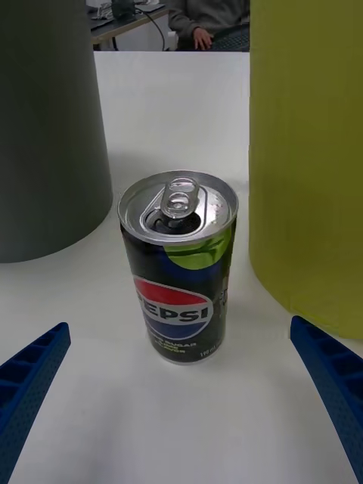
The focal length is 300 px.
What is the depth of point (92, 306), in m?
0.217
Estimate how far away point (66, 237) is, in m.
0.259
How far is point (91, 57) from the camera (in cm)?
22.3
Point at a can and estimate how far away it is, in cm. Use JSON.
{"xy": [179, 265], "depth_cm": 11.9}
